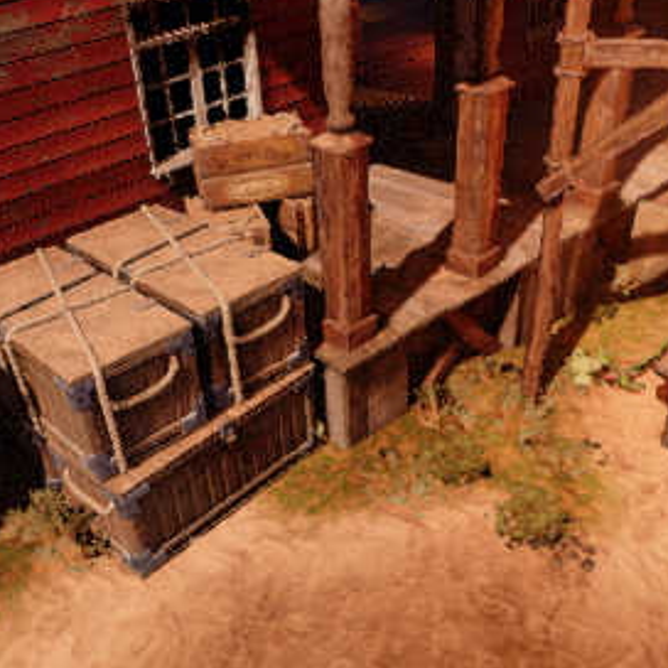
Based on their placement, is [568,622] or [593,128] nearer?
[568,622]

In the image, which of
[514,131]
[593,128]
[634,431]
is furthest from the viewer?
[514,131]

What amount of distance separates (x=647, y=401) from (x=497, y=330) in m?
1.61

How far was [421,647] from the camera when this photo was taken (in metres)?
5.15

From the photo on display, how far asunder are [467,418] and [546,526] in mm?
1464

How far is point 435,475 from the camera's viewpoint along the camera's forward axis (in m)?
6.51

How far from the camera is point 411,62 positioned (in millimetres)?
14525

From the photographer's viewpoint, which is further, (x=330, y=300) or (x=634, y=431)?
(x=634, y=431)

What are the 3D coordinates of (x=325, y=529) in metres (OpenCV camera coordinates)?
(-0.08, 1.58, 6.14)

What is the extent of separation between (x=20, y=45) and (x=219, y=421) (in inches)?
140

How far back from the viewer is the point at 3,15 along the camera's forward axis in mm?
6502

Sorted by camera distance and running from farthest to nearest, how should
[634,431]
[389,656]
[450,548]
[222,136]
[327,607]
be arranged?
[222,136] > [634,431] > [450,548] > [327,607] > [389,656]

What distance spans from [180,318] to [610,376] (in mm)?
4037

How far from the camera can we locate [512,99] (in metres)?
11.8

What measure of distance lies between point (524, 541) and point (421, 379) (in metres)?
2.19

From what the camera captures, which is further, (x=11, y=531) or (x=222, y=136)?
(x=222, y=136)

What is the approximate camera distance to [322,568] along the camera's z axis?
5772 mm

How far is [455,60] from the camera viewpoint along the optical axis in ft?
35.7

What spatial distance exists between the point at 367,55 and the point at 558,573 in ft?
38.5

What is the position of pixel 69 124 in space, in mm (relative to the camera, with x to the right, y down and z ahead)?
(-2393, -1835, 7165)

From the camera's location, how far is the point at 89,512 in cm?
598

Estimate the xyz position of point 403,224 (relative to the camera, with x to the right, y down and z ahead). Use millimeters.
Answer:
(700, -1091, 8627)

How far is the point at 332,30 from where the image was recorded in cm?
547
